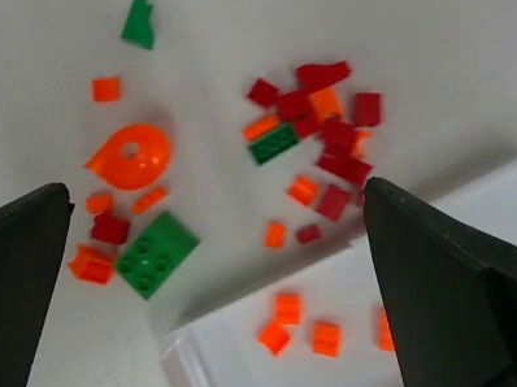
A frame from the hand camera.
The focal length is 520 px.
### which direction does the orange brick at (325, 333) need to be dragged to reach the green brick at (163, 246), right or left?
left

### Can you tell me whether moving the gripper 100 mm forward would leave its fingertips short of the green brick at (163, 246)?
No

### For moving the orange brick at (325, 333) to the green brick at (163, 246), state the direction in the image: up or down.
up

